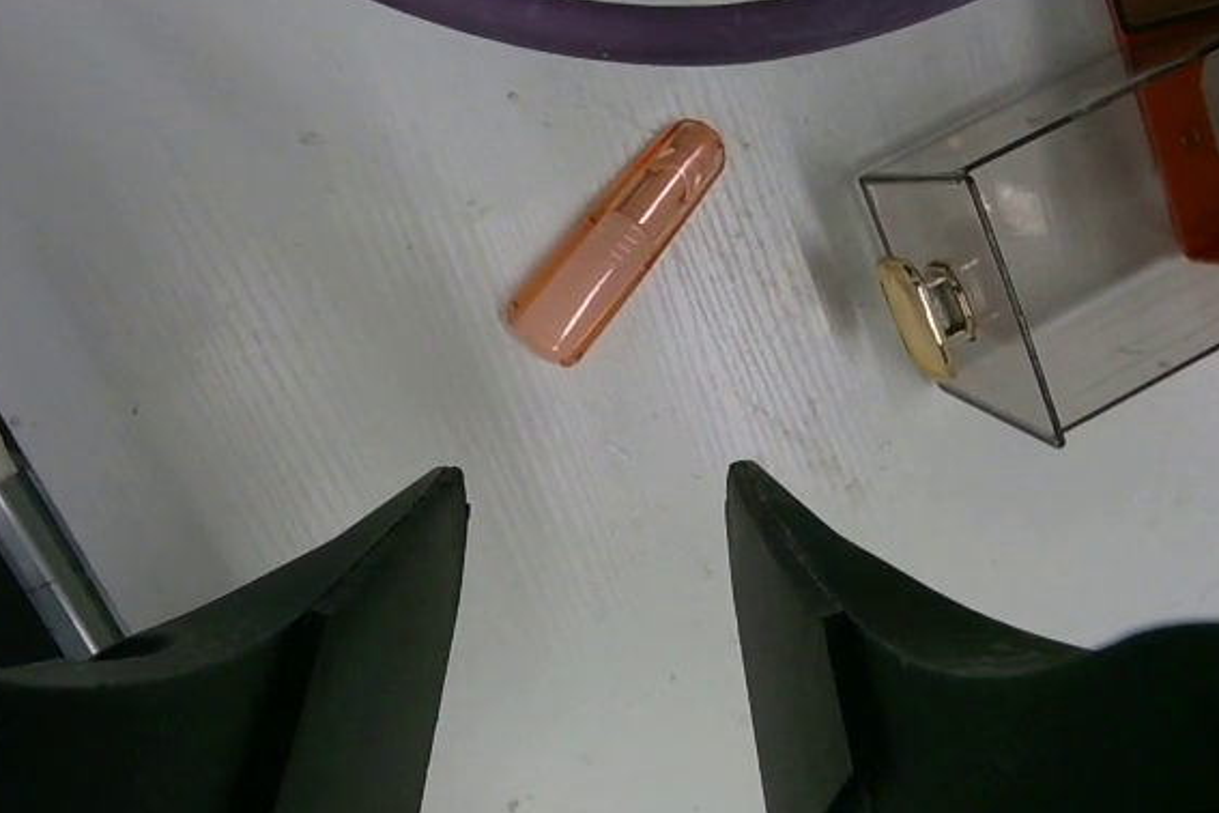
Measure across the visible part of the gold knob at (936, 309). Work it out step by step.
Actual span: about 2.1 cm
Edge pixels: (897, 327), (966, 297)
Span in pixels = sqrt((966 - 897)^2 + (327 - 297)^2) = 75 px
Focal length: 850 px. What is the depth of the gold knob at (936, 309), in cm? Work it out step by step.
Distance = focal length * actual span / span in pixels = 850 * 2.1 / 75 = 23.8 cm
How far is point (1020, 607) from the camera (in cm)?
31.6
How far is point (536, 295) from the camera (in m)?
0.25
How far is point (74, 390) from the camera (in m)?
0.25
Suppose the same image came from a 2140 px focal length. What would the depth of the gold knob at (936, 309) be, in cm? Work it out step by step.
Distance = focal length * actual span / span in pixels = 2140 * 2.1 / 75 = 59.9 cm
